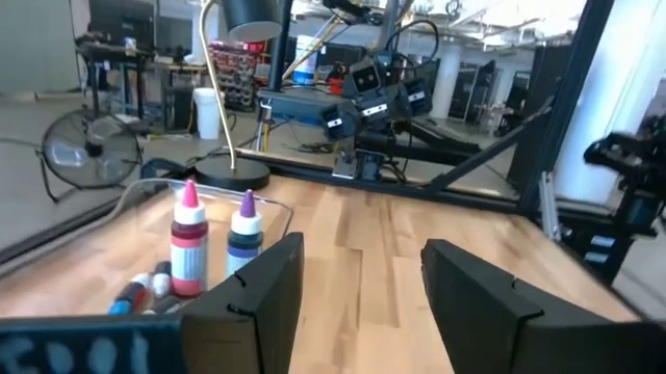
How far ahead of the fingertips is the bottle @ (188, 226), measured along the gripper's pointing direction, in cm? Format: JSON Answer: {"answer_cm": 20.0}
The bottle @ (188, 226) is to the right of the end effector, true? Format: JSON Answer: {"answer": false}
